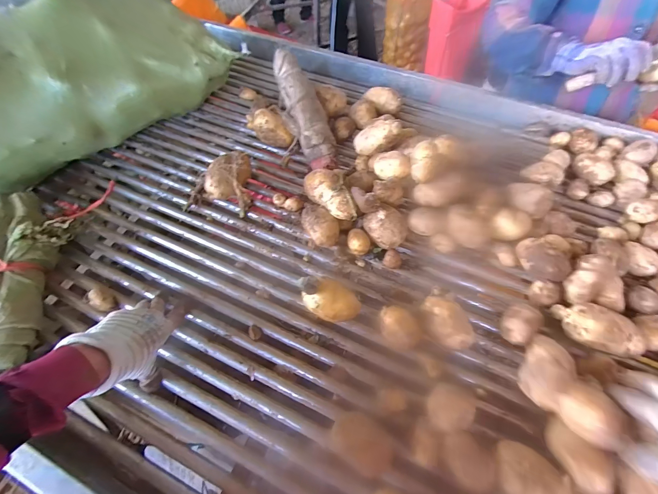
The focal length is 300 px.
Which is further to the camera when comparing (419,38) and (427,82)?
(419,38)

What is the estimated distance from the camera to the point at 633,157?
630 mm

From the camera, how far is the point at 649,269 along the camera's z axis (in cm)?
48.9

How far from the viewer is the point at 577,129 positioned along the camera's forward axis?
669mm

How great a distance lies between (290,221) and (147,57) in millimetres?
447

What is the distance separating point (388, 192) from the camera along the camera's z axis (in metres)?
0.531

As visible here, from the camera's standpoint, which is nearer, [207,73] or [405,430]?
[405,430]

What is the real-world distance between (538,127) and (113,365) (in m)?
0.917

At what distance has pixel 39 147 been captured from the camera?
536 millimetres

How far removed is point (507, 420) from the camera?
39.7cm

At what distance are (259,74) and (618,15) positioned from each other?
842 millimetres

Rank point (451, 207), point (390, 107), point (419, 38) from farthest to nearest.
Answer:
point (419, 38) → point (390, 107) → point (451, 207)

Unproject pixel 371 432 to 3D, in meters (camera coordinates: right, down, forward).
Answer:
(0.058, 0.250, 0.398)

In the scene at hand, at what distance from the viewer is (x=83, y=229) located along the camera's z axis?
565 mm

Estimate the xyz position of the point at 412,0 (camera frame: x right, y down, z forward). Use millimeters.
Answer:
(546, -1602, 1927)

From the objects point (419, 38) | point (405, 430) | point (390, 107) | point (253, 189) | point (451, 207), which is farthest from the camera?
point (419, 38)

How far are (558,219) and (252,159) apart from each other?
616mm

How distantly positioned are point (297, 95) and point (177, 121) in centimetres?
32.4

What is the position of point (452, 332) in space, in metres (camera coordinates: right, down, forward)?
(0.176, 0.122, 0.421)

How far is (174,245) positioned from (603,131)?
0.943 m

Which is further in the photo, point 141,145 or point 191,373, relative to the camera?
point 141,145

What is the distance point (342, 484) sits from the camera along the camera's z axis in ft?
1.233

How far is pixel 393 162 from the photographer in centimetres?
52.1
